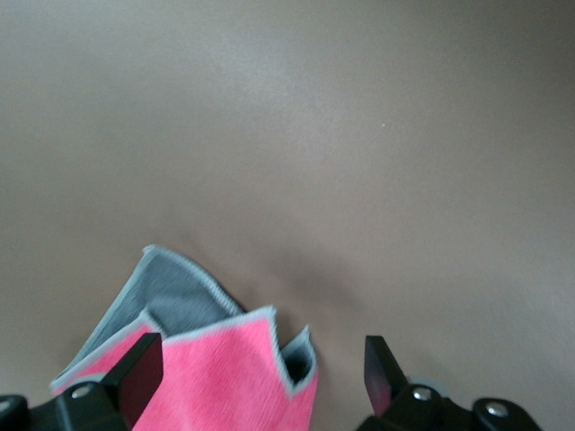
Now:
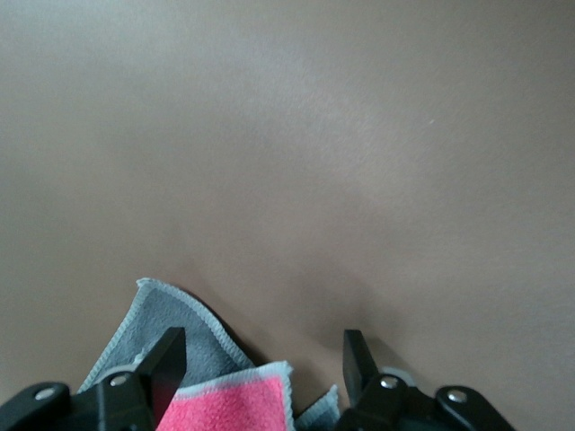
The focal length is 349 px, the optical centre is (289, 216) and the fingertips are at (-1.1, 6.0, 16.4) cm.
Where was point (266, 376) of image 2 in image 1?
[255, 318]
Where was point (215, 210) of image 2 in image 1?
[208, 190]
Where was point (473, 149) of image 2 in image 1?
[413, 148]
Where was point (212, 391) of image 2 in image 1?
[210, 333]
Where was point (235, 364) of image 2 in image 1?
[228, 313]
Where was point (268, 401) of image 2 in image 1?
[256, 338]
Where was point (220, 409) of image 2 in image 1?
[218, 347]
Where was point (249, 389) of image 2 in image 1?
[241, 329]
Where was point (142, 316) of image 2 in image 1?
[144, 279]
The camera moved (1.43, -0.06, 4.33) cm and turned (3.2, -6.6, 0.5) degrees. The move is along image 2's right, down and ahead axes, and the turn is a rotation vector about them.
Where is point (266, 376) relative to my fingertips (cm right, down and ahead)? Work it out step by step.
Match in image 1: (255, 318)
Lens distortion: small
Without the rotation = (255, 318) rotated by (-3.2, 6.6, -0.5) degrees = (296, 339)
Shift in y = 339 - 376 = -37 px
Pixels from centre = 339 - 216 = 123 px
Depth = (focal length * move down - pixels from centre * move ahead) / shift = (349 * (-0.06) - 123 * 4.33) / (-37) = (-20.94 - 532.59) / (-37) = -553.53 / (-37) = 15.0 cm
Right of the camera = (x - centre x) * depth / focal length = (266 - 289) * 15.0 / 349 = -1.0 cm
Down from the camera = (y - centre y) * depth / focal length = (376 - 216) * 15.0 / 349 = 6.9 cm
Offset = (right, down, depth) - fingertips = (-1.0, 6.9, 15.0) - (-1.1, 6.0, 16.4) = (0.1, 0.9, -1.4) cm
Between the fingers? yes
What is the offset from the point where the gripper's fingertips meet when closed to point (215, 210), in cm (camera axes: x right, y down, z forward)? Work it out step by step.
Match in image 1: (208, 190)
Lens distortion: small
Without the rotation = (208, 190) rotated by (-3.2, 6.6, -0.5) degrees = (249, 210)
Shift in x = 249 - 215 = 34 px
Pixels from centre = 249 - 289 = -40 px
Depth = (focal length * move right - pixels from centre * move ahead) / shift = (349 * 1.43 - (-40) * 4.33) / 34 = (499.07 - (-173.2)) / 34 = 672.27 / 34 = 19.8 cm
Right of the camera = (x - centre x) * depth / focal length = (215 - 289) * 19.8 / 349 = -4.2 cm
Down from the camera = (y - centre y) * depth / focal length = (210 - 216) * 19.8 / 349 = -0.3 cm
Offset = (right, down, depth) - fingertips = (-4.2, -0.3, 19.8) - (-1.1, 6.0, 16.4) = (-3.1, -6.3, 3.4) cm
Between the fingers? no
